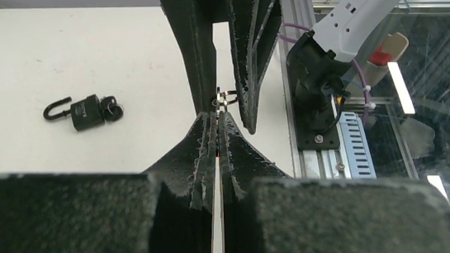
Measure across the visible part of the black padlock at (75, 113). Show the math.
Actual size ≈ 14.5 cm
Edge pixels: (44, 116), (122, 110)
Apparent size = √((122 − 44)² + (116 − 110)²) = 78 px
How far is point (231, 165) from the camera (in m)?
0.09
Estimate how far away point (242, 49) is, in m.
0.15
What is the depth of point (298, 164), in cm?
52.3
